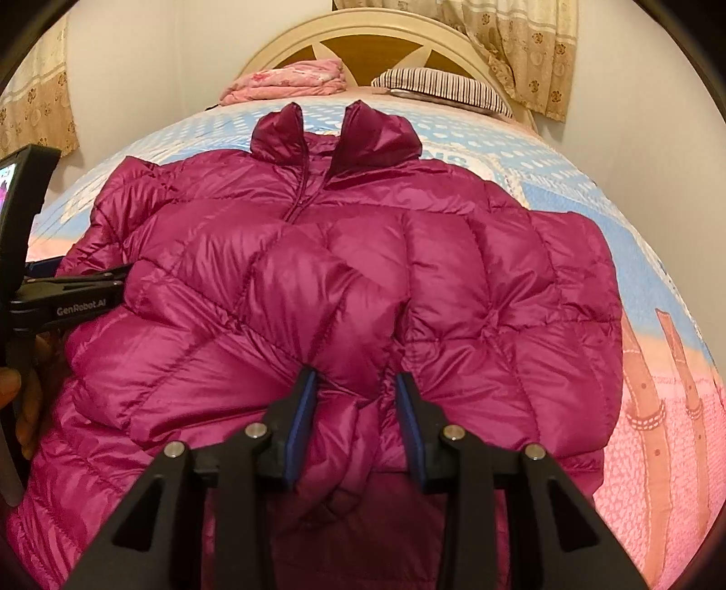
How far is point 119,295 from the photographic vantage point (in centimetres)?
13.5

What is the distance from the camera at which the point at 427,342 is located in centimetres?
11.7

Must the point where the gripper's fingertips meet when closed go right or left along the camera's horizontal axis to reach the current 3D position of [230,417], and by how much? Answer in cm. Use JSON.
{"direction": "left", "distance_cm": 5.0}

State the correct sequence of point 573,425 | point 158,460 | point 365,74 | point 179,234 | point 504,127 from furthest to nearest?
point 365,74, point 504,127, point 179,234, point 573,425, point 158,460

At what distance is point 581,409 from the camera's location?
0.278 feet

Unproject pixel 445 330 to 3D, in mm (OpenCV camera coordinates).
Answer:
(41, 9, 119)

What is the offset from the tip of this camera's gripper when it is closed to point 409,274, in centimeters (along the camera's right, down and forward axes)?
(2.6, -5.4, 0.4)

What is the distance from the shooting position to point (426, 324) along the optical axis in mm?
119

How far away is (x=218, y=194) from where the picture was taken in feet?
0.687

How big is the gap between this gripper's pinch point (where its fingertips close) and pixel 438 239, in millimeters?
91

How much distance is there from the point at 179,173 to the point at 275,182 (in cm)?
12.1

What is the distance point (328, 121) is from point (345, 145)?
1.212 ft

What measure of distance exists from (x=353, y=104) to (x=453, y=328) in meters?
0.210

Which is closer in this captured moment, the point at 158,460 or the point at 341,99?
the point at 158,460

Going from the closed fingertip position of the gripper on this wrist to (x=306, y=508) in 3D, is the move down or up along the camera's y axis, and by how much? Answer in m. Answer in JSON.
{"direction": "down", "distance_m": 0.028}

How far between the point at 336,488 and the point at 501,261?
13.8cm

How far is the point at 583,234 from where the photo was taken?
0.154 meters

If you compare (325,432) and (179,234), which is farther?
(179,234)

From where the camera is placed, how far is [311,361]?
0.361 ft

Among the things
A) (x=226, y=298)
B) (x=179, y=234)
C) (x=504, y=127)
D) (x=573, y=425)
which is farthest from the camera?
(x=504, y=127)

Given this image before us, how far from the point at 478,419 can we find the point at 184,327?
134 mm

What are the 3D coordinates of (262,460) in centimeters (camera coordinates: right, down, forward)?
(-2.5, 4.1, 6.6)

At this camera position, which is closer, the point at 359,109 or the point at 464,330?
the point at 464,330

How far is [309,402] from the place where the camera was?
0.310 ft

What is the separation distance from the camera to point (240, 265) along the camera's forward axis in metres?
0.129

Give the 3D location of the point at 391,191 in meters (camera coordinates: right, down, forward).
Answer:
(0.031, -0.098, 0.215)
